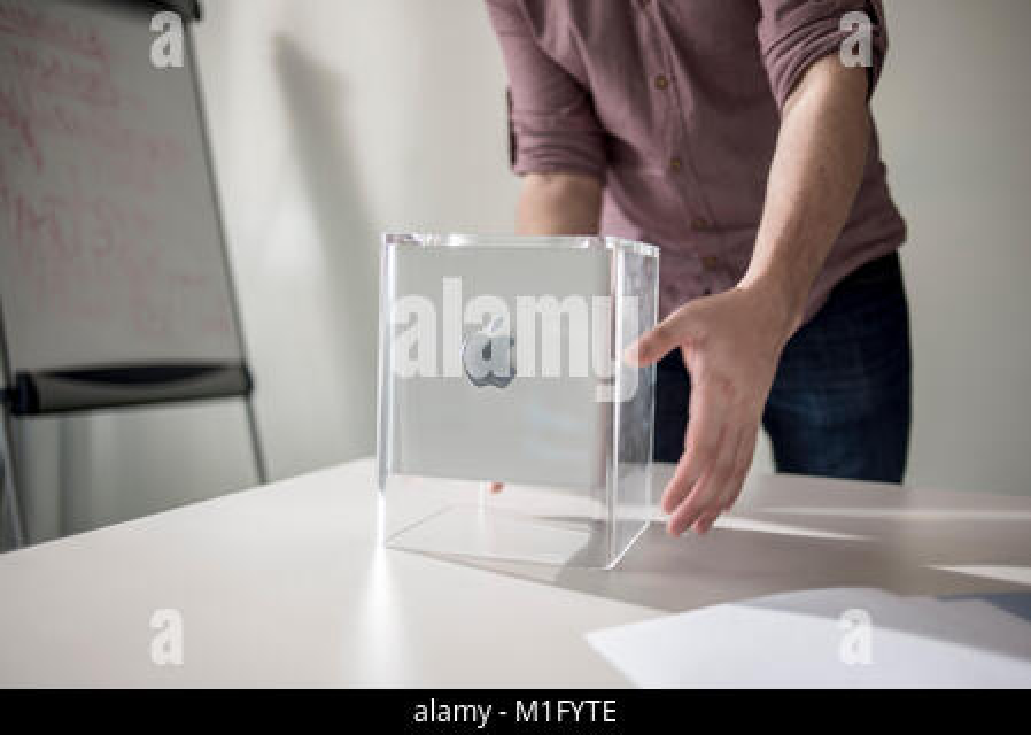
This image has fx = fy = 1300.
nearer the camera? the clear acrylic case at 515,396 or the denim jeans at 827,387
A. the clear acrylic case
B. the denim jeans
A
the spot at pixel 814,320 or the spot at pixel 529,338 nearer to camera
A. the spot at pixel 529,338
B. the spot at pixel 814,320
A
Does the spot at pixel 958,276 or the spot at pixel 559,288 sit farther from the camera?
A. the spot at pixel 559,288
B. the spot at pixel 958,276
B
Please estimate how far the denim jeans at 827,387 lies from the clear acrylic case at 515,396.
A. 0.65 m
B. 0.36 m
A
